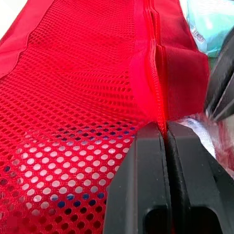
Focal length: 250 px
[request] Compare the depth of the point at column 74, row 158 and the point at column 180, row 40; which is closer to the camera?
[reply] point at column 74, row 158
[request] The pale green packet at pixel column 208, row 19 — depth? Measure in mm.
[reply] 181
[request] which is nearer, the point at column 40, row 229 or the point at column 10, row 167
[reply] point at column 40, row 229
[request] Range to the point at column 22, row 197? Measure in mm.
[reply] 110
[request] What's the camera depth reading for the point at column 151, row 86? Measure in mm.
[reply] 112
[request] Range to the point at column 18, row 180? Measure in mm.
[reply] 116
